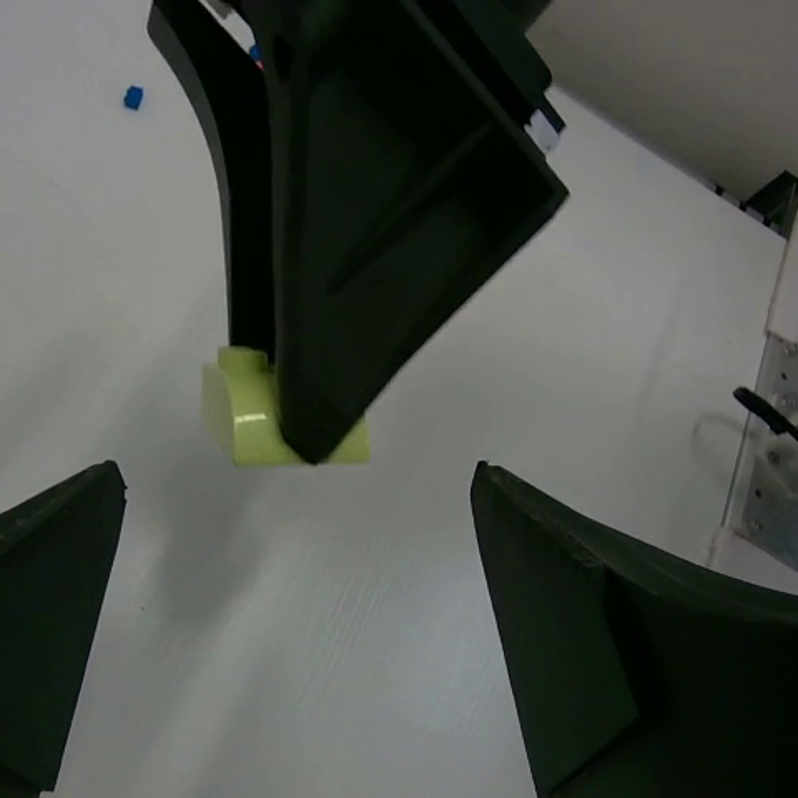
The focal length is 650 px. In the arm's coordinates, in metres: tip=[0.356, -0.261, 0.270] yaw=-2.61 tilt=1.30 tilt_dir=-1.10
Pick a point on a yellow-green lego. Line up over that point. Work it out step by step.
Yellow-green lego: at (238, 383)
Spot straight below the gripper: (294, 480)
Error right in the picture ≈ -0.015 m
Error up in the picture ≈ 0.020 m
Picture right, in the arm's axes = (cos(yaw), sin(yaw)) = (cos(-2.61), sin(-2.61)) = (-0.862, -0.507)
Picture up, in the arm's axes = (-sin(yaw), cos(yaw)) = (0.507, -0.862)
Move = error right * picture right + error up * picture up = -0.015 * (-0.862, -0.507) + 0.020 * (0.507, -0.862) = (0.023, -0.010) m
New position = tip + move = (0.356, -0.261) + (0.023, -0.010) = (0.379, -0.271) m
Length of the move = sqrt(0.023^2 + (-0.010)^2) = 0.025 m
Lined up before the move (within 0.02 m)? 0.025 >= 0.02, so no
